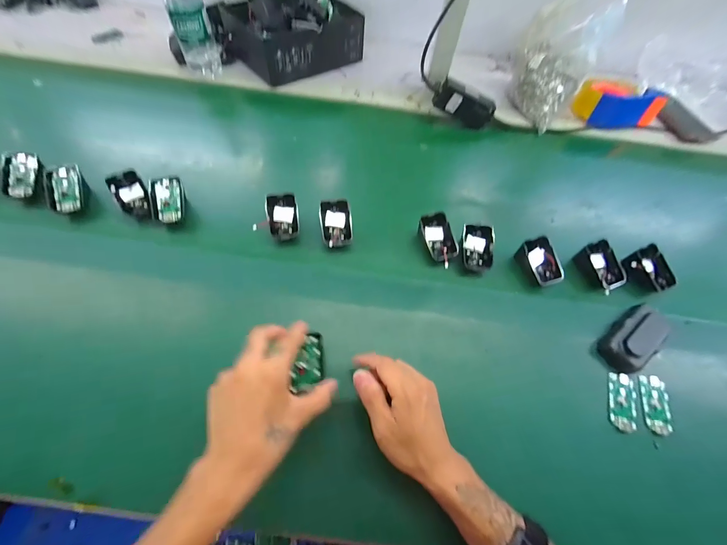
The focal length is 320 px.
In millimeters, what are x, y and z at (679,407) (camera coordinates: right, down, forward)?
(426, 182, 425)

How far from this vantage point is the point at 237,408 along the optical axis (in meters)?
0.257

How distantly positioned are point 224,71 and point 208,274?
0.480 metres

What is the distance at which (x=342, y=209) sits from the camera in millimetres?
474

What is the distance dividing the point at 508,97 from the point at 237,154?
0.675m

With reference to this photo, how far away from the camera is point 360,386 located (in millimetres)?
319

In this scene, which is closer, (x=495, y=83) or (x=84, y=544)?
(x=84, y=544)

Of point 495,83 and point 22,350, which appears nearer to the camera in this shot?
point 22,350

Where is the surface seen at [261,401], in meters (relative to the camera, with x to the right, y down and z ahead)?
(-0.084, 0.106, 0.258)

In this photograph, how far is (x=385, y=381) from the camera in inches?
12.64

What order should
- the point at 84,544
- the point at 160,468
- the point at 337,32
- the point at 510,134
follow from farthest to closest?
the point at 510,134 > the point at 337,32 > the point at 84,544 > the point at 160,468

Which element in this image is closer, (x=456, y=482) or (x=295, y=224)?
(x=456, y=482)

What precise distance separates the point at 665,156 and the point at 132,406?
1.166 metres

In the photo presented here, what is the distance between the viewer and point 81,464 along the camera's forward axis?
1.050 feet

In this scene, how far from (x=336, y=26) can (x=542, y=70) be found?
41.3cm

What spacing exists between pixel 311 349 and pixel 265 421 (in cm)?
9.7

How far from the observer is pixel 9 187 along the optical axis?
0.456 metres

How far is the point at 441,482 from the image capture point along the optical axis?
0.290 meters

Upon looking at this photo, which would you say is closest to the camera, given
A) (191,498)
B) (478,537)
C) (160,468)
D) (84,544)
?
(191,498)

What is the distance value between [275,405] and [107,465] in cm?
22.8

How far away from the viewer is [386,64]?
0.731m

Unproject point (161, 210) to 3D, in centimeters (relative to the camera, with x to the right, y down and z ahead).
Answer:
(-29.1, -8.9, 45.6)

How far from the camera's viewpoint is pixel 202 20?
589 millimetres
